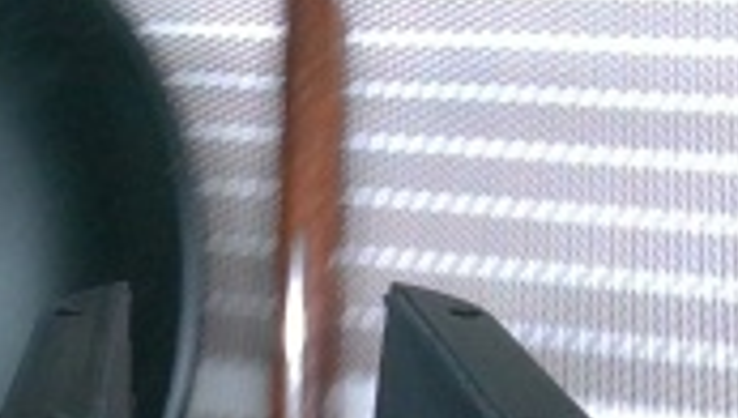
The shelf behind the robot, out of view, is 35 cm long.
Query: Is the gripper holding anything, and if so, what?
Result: Nothing; its jaws are open.
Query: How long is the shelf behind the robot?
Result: 35 cm
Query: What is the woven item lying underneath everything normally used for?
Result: It is normally used to cover and protect a surface such as a table.
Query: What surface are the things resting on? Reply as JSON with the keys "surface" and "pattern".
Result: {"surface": "woven mat or cloth", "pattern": "white stripes"}
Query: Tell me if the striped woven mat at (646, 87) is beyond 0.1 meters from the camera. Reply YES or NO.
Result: YES.
